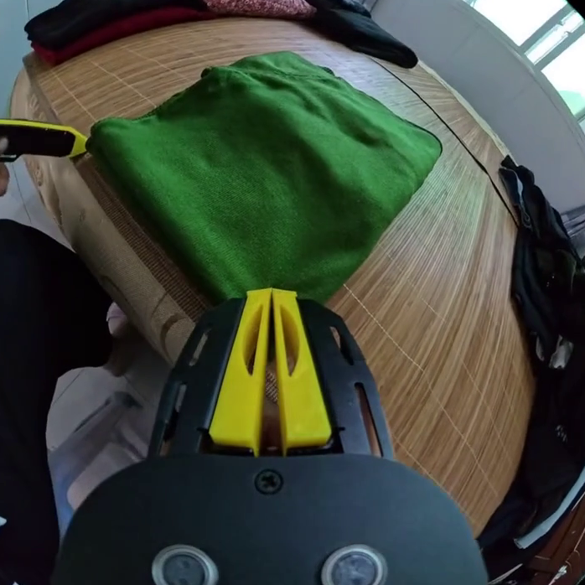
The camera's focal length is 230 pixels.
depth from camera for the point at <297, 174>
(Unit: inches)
Estimated at 8.4 in.
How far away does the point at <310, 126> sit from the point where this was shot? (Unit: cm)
Looks like 22.4 cm.
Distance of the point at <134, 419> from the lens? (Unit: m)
About 0.540 m.
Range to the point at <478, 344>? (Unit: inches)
Roughly 11.8 in from the viewpoint.
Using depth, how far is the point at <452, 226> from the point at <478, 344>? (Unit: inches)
My estimate is 7.8 in.
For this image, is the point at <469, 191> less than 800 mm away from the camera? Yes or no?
yes
